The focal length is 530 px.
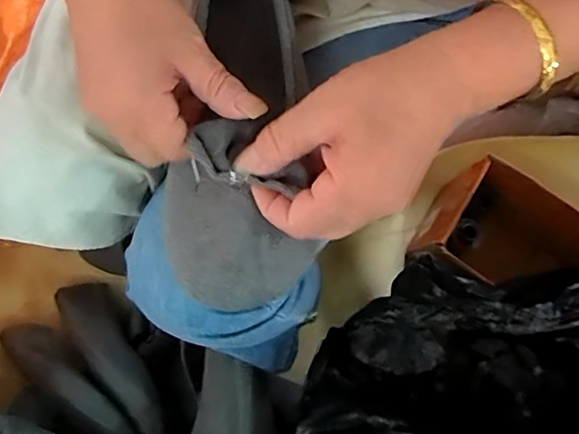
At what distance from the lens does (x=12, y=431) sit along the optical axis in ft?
1.787

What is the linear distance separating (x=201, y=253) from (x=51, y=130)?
134 mm

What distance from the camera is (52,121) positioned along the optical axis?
12.97 inches

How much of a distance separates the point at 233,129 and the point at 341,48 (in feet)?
0.436

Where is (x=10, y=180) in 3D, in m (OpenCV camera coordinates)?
(-0.188, -0.025, 0.338)

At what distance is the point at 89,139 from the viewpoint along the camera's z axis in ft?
1.104

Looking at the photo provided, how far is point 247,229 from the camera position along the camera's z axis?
296 millimetres

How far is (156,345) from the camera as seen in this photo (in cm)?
70.7

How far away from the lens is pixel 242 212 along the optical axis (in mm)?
300

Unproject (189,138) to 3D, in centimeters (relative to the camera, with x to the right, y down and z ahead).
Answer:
(-5.6, -4.5, 28.6)

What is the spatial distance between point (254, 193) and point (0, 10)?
19.85 inches

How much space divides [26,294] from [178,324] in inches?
19.09

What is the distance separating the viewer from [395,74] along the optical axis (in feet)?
0.839

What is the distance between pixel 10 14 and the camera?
58.8cm

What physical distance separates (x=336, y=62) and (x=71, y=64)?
188mm

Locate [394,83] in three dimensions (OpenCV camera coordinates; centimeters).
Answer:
(5.0, -6.5, 25.4)

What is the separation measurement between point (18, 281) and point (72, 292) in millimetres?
76

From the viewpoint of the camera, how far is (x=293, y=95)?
12.61 inches
